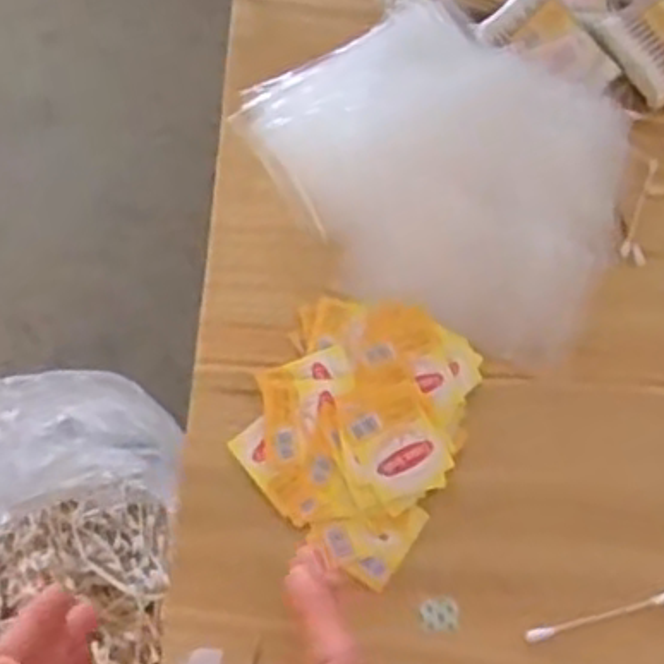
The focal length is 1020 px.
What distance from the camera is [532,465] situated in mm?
470

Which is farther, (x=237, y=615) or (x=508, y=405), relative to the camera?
(x=508, y=405)

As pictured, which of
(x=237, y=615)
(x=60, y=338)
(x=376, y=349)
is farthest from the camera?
(x=60, y=338)

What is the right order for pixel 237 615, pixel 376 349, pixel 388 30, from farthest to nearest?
pixel 388 30 > pixel 376 349 > pixel 237 615

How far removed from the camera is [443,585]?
1.458ft

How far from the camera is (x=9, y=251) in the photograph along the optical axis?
1.054 metres

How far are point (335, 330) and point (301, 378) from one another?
0.031 metres

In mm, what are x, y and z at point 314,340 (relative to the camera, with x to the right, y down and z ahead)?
(-8, 4, 482)

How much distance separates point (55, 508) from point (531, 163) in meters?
0.489

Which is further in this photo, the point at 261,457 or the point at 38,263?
the point at 38,263

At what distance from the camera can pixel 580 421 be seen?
1.584 feet

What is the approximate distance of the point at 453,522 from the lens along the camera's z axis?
456 millimetres

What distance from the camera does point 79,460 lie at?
77.0 centimetres

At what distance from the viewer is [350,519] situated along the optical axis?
1.473 ft

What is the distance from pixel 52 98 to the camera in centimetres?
111.7

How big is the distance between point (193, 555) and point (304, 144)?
206 millimetres

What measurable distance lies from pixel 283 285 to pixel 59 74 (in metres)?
0.747

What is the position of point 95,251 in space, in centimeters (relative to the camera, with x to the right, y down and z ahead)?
(-25.6, -8.7, 108.2)

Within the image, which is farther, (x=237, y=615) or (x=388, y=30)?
(x=388, y=30)

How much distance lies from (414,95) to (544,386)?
157 millimetres

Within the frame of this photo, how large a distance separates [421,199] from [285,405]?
0.121 metres

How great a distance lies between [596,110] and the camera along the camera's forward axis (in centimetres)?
53.1

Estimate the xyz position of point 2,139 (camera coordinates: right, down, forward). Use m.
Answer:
(-0.361, -0.210, 1.083)
